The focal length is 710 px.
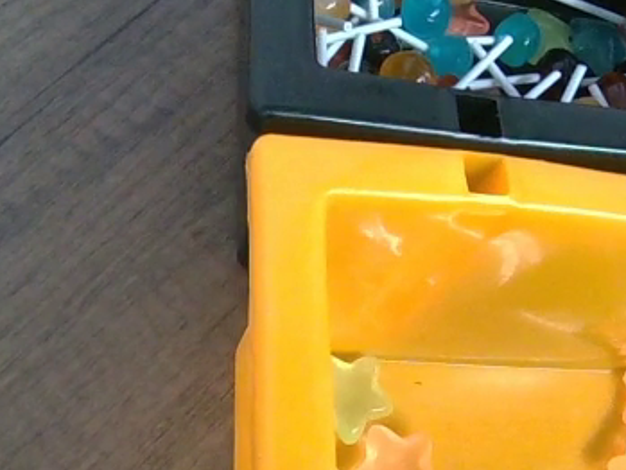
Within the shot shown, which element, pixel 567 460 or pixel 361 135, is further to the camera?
pixel 567 460

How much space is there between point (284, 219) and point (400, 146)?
22mm

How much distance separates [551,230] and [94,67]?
13.2cm

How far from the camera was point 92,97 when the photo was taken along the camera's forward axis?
18.7 centimetres

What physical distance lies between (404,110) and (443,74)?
0.10 meters

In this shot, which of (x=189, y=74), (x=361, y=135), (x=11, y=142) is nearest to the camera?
(x=361, y=135)

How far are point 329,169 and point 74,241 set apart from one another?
0.09 m

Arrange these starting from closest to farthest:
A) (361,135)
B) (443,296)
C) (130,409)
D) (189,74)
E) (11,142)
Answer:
(361,135) < (443,296) < (130,409) < (11,142) < (189,74)

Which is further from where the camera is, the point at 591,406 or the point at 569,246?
the point at 591,406

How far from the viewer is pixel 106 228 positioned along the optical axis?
0.17 m

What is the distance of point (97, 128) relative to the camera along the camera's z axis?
0.601 ft

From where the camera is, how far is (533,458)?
0.16 meters

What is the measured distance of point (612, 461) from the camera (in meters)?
0.17

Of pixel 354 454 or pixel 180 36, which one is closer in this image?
pixel 354 454

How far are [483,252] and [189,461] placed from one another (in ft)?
0.27

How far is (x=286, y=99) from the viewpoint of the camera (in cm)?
10.3

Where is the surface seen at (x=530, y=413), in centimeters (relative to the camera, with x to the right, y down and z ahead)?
(5.2, 4.3, 16.8)

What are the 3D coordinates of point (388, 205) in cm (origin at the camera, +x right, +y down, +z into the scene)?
(1.1, -0.4, 10.2)

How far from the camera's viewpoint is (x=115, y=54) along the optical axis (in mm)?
194

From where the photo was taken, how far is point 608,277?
127 mm

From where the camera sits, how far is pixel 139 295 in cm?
16.6

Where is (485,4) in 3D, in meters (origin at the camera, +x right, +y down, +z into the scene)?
(0.052, -0.070, 0.223)

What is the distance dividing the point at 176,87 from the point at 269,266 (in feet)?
0.38
